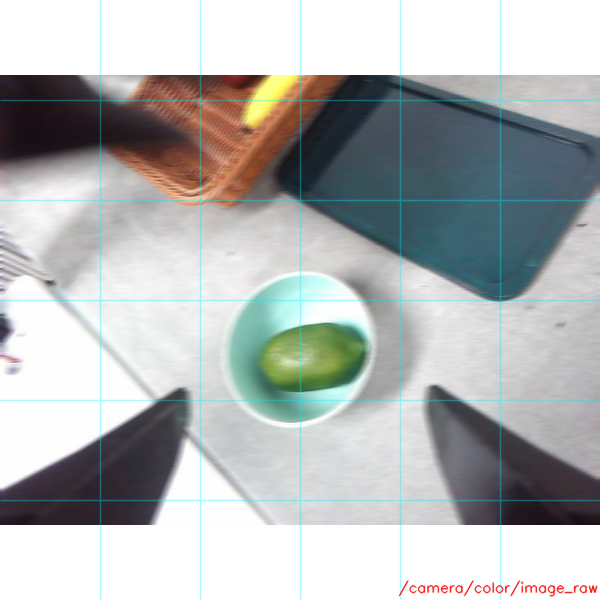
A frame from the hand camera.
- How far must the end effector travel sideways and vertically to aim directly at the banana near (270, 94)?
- 3.7 cm left, 10.9 cm up
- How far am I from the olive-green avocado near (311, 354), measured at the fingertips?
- 19.1 cm
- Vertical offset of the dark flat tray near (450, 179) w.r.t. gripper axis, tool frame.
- 3.4 cm up
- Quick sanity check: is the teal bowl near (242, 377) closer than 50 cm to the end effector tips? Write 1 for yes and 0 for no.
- 1
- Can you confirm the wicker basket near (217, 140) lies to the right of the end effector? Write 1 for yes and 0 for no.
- 0
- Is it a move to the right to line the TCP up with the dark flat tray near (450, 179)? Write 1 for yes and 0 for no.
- 1
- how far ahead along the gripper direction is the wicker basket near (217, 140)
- 41.6 cm
